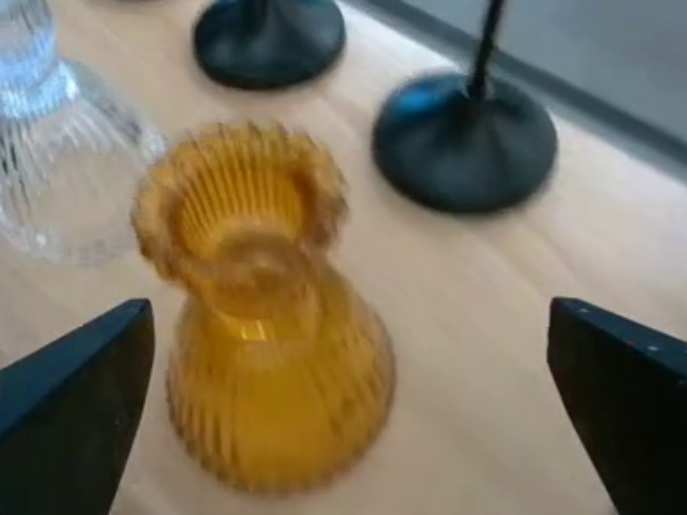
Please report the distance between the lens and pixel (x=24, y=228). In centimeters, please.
19.9 centimeters
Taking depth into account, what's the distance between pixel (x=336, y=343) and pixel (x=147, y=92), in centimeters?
15.4 centimeters
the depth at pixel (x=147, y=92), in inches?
9.5 inches
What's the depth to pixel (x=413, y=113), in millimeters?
212 millimeters
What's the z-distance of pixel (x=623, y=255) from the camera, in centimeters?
20.0 centimeters
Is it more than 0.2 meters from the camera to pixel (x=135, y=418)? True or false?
false
